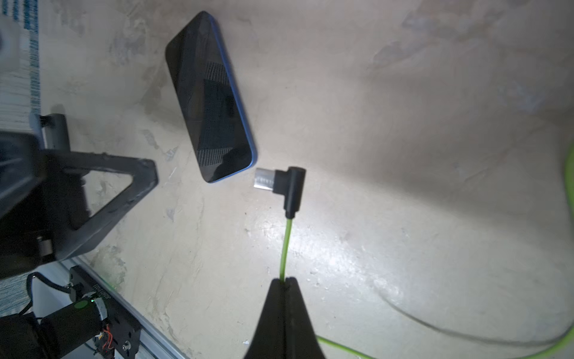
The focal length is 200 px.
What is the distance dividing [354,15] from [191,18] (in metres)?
0.173

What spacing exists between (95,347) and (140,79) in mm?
444

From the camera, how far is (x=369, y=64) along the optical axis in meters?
0.153

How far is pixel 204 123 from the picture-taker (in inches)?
8.48

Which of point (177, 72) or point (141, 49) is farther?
point (141, 49)

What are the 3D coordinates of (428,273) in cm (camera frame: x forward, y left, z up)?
(15.1, -10.9, -6.7)

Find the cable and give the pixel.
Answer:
(285, 245)

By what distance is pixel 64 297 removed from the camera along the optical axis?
0.403 m

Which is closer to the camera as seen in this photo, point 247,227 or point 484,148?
point 484,148

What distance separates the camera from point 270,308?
0.075 meters

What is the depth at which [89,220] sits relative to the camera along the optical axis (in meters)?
0.129

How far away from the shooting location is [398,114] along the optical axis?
0.490ft

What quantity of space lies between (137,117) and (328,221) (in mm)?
279

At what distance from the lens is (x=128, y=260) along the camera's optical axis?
1.039 ft

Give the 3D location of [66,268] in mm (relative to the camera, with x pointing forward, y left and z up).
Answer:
(414, 447, -173)

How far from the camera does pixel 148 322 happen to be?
0.313 m

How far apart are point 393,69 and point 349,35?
4.2 centimetres

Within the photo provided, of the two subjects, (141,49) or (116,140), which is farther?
(116,140)
